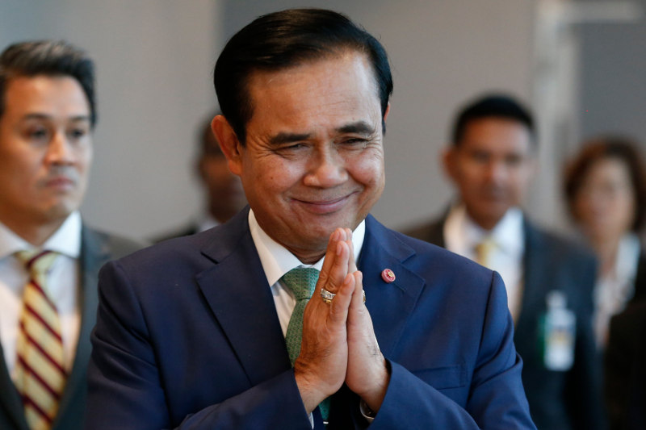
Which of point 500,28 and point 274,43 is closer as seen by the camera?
point 274,43

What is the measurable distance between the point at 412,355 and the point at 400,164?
10229 millimetres

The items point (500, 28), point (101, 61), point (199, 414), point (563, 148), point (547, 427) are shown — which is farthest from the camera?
point (563, 148)

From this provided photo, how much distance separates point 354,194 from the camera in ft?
13.2

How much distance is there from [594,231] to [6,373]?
6.36 m

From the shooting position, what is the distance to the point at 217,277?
163 inches

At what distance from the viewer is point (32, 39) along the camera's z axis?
9.80 metres

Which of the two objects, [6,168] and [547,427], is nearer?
[6,168]

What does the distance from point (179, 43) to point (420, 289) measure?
8.06 meters

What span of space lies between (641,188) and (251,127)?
25.5ft

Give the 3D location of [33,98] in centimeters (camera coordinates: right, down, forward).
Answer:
(-97, -39, 632)

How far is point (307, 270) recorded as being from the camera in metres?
4.20

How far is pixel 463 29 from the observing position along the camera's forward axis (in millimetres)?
14117

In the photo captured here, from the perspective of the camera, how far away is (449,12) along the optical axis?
14.2 metres

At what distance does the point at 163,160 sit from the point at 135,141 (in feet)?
1.58

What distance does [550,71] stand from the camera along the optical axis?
19.1m

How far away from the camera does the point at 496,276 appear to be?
14.1ft

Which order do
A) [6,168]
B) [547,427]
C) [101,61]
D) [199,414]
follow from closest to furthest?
[199,414] < [6,168] < [547,427] < [101,61]

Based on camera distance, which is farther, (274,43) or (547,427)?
(547,427)

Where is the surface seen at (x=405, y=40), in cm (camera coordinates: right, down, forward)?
(63, -132, 1432)

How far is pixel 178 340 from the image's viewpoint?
400 centimetres

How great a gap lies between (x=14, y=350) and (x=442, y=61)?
28.3 ft

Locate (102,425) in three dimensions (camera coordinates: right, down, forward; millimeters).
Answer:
(-452, 432, 3881)
